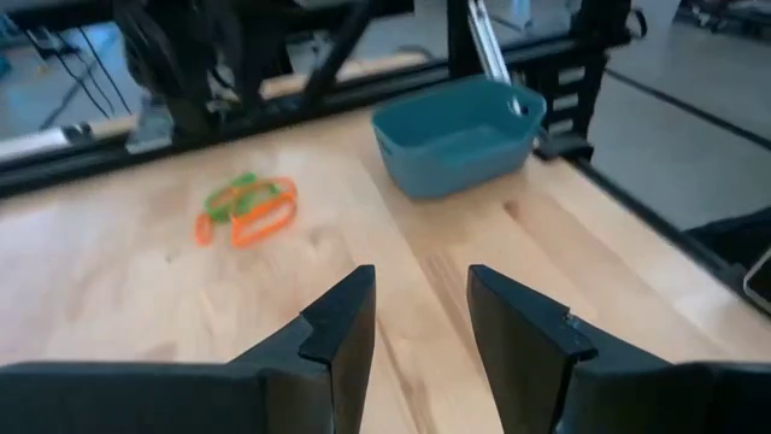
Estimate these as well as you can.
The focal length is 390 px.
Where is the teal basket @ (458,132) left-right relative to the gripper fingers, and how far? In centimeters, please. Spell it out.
Seven centimetres right.
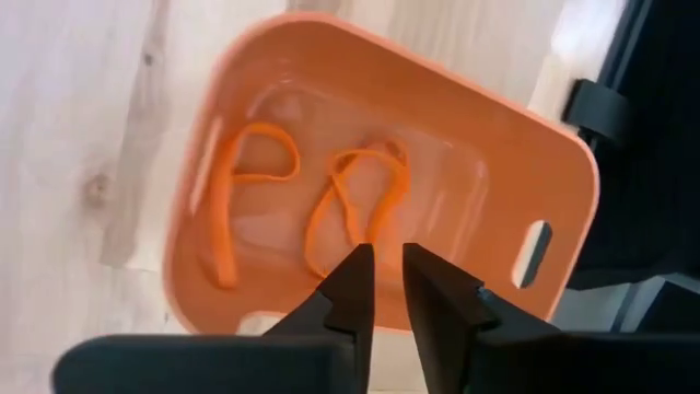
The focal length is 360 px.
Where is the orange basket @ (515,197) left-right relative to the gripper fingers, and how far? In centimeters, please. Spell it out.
Seven centimetres right.
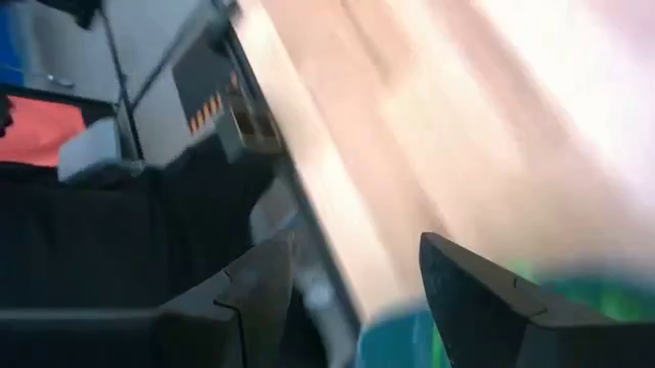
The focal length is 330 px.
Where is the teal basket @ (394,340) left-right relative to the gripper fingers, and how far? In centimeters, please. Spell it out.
Three centimetres right.
